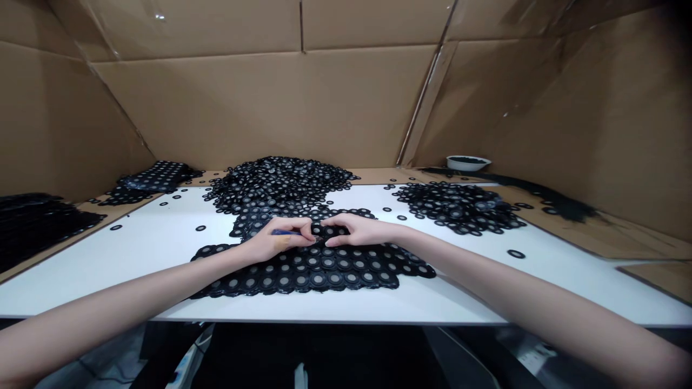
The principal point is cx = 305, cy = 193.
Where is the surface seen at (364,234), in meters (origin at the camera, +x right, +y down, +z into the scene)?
(0.083, 0.077, 0.237)

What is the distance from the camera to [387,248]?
27.2cm

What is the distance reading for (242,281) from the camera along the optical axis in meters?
0.23

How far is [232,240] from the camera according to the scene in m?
0.31

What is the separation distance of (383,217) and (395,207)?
2.29 inches

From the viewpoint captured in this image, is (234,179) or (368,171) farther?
(368,171)

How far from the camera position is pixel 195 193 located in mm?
506

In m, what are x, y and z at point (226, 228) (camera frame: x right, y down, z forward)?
(-0.162, 0.097, 0.347)

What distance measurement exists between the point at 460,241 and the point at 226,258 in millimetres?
380

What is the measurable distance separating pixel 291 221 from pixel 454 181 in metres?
0.57

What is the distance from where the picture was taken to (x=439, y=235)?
311mm

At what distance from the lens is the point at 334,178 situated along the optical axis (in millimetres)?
531

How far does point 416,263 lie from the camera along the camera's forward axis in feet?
0.83

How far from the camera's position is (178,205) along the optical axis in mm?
445

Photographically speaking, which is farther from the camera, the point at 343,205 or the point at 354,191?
the point at 354,191

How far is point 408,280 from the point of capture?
0.749 ft

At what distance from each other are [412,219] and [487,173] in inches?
17.91

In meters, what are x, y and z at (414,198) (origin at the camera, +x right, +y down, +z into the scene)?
(0.268, 0.019, 0.415)

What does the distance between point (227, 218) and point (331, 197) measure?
26.3 cm

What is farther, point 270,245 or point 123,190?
point 123,190

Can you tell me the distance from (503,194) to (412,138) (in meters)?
0.32

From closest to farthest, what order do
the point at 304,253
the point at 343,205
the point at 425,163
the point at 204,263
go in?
the point at 204,263 → the point at 304,253 → the point at 343,205 → the point at 425,163

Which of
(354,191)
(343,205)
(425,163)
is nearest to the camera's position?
(343,205)
